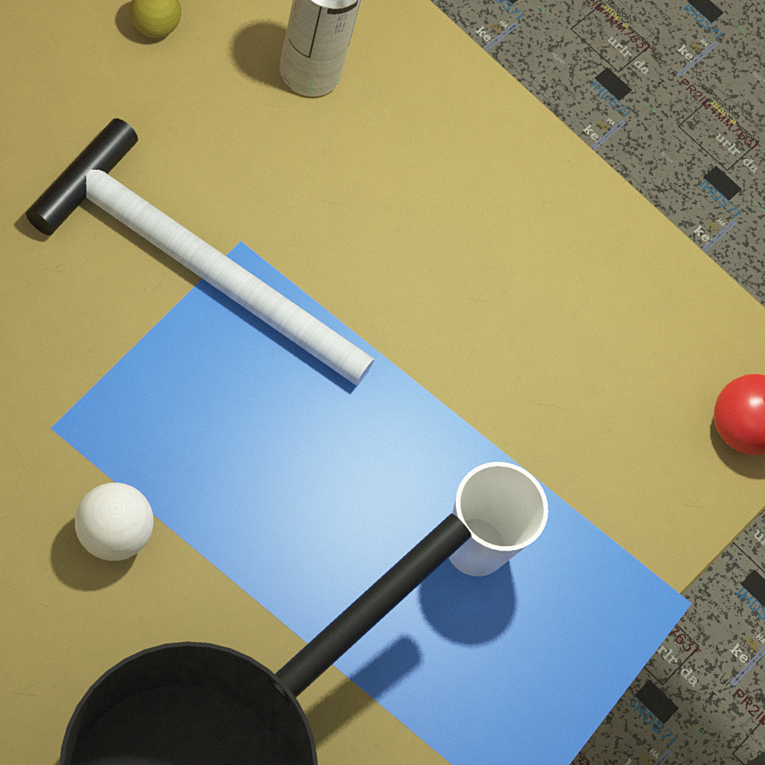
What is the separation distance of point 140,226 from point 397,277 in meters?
0.211

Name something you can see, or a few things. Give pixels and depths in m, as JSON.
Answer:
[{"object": "cup", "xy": [497, 515], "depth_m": 1.416}]

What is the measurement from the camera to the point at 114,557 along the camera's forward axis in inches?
52.79

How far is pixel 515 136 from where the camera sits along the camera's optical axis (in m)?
1.585

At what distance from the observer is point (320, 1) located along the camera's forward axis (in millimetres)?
1448

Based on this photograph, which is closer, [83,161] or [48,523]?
[48,523]

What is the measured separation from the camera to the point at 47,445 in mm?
1400

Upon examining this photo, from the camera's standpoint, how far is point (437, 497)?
1436 millimetres

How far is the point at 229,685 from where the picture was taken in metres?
1.320

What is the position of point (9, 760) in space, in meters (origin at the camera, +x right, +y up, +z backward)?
(-0.260, -0.264, -1.300)

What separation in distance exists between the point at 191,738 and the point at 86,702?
0.114 metres

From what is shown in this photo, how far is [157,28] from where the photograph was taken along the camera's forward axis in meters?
1.537

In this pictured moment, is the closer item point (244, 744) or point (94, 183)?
point (244, 744)

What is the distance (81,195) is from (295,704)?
46.1 centimetres

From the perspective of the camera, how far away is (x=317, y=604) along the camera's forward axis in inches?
54.50

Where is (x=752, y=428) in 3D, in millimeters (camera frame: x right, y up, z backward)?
(288, -35, -1450)

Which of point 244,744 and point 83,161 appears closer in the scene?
point 244,744

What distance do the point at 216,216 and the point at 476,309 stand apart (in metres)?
0.224
